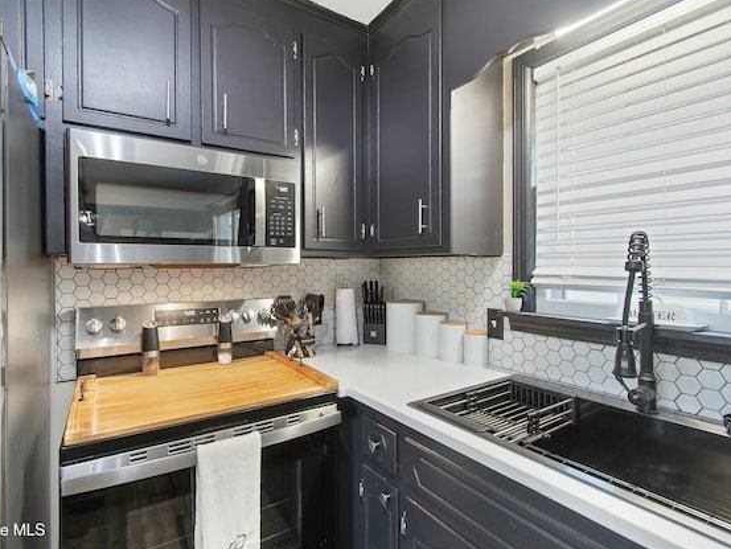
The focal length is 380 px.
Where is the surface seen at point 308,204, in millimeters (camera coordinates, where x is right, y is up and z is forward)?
(-259, 314, 1670)

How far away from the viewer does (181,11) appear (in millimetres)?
1349

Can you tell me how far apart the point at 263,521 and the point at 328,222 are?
119 centimetres

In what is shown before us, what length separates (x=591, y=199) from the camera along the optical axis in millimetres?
1381

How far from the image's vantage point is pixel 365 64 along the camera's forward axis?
6.10ft

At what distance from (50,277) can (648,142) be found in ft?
7.02

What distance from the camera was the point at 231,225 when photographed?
1423mm

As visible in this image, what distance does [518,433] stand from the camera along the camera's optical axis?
3.55ft

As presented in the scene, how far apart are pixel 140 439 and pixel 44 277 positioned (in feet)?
2.15

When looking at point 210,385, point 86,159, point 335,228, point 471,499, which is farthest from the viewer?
point 335,228

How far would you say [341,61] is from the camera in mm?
1774

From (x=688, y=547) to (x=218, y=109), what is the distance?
1720 mm

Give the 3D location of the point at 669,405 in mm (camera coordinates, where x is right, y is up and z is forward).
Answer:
(886, -383, 1146)

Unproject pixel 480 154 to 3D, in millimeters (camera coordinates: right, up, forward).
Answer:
(464, 490, 1551)

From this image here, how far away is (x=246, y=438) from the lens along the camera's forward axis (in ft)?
3.76

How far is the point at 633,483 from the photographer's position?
106 cm

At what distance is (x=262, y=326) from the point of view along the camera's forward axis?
180 centimetres

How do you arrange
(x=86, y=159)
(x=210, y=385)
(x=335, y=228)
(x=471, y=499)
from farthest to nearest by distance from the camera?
1. (x=335, y=228)
2. (x=210, y=385)
3. (x=86, y=159)
4. (x=471, y=499)

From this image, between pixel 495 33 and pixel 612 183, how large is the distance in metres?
0.65

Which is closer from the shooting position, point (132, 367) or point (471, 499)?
point (471, 499)

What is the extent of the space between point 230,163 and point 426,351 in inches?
47.1

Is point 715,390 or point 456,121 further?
point 456,121
